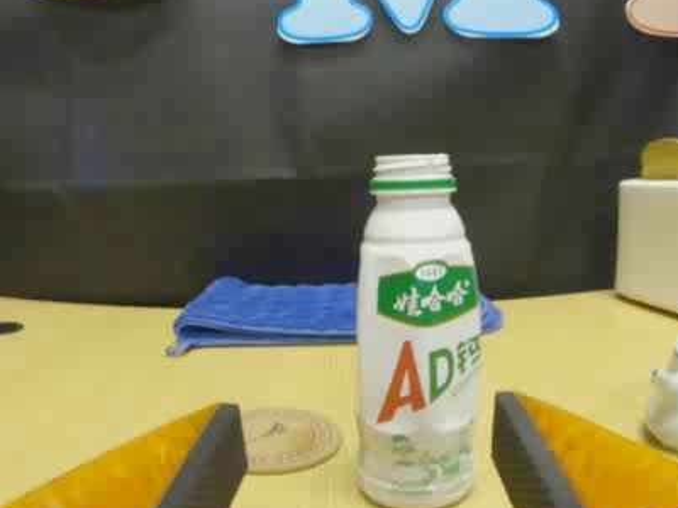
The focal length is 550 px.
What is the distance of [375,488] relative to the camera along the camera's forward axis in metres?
0.284

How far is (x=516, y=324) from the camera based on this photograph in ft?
1.921

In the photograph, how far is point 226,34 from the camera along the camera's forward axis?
621mm

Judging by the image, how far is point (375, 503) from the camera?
0.957ft

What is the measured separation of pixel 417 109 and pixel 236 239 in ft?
0.957

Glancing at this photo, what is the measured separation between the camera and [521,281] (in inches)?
26.82

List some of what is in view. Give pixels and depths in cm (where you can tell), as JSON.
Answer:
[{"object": "folded blue cloth", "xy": [266, 315], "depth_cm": 58.3}, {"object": "round coaster", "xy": [290, 439], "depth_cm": 36.9}, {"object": "water bottle", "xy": [419, 336]}]

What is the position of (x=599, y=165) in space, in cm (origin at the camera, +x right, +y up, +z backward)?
(34.6, 12.5, -65.2)

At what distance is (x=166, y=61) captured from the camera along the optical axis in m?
0.627

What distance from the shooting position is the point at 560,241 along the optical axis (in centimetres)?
67.2

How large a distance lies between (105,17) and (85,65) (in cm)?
7.9

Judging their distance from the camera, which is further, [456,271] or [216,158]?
[216,158]

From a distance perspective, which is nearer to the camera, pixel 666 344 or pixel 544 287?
pixel 666 344

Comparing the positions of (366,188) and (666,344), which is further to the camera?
(366,188)

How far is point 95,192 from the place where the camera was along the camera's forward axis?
0.658m

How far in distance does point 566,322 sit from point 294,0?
55.5cm

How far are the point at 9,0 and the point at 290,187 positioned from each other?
0.534 metres

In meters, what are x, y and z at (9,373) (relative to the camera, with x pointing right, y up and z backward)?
(-0.327, -0.149, -0.462)
